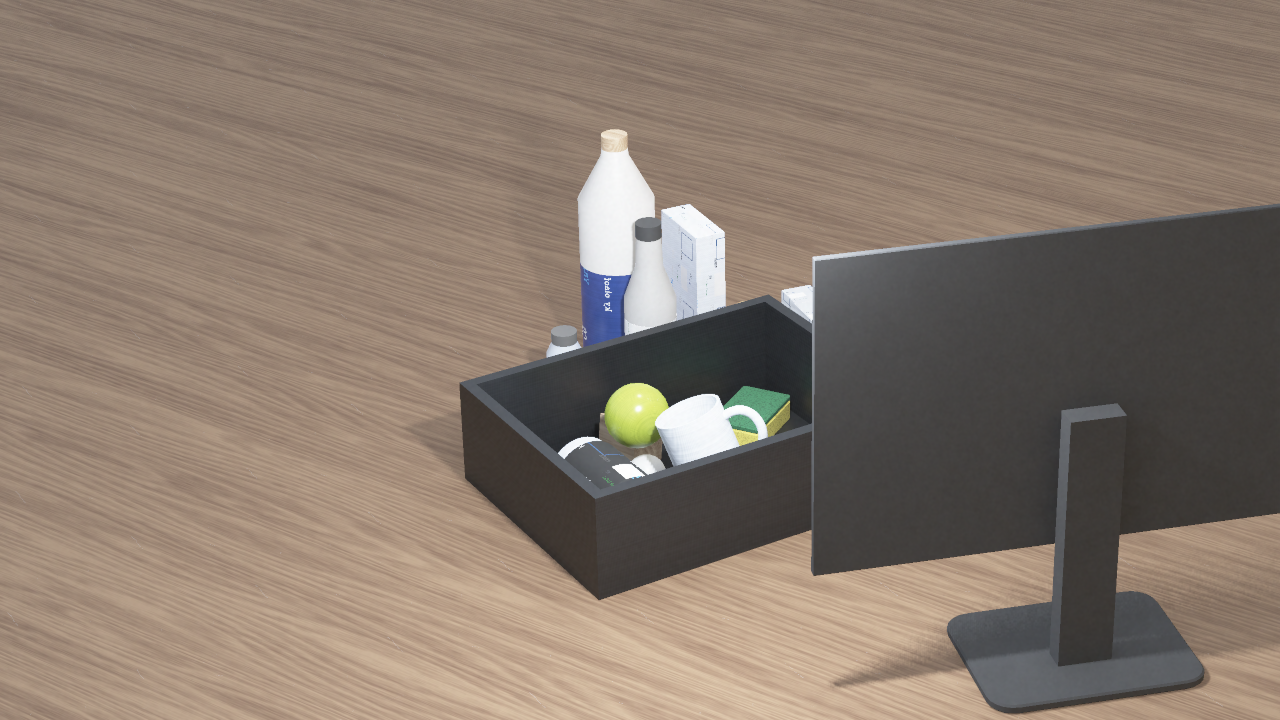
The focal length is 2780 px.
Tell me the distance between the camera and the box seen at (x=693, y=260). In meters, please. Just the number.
3.25
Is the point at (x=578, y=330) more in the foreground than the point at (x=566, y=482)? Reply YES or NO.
NO
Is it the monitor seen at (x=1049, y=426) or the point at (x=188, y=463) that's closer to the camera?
monitor seen at (x=1049, y=426)
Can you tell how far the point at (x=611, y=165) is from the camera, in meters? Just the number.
3.14
